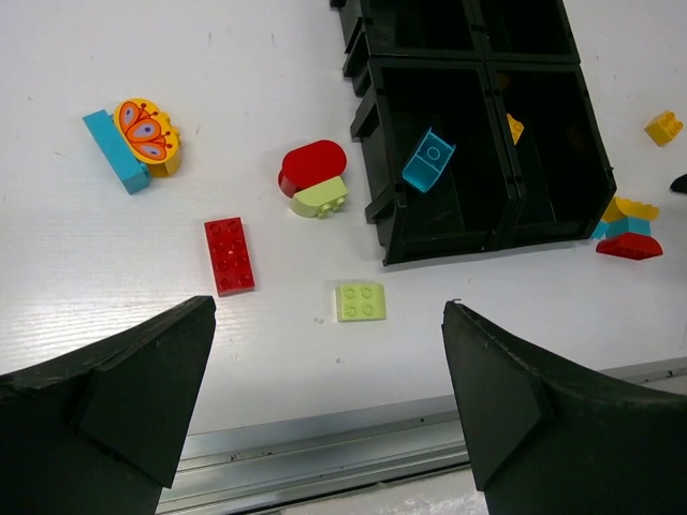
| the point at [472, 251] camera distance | 0.410 metres |
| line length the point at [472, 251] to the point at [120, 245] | 0.320 metres |
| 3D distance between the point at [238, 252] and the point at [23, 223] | 0.175 metres |
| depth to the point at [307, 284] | 0.393 metres |
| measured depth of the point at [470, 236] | 0.399 metres |
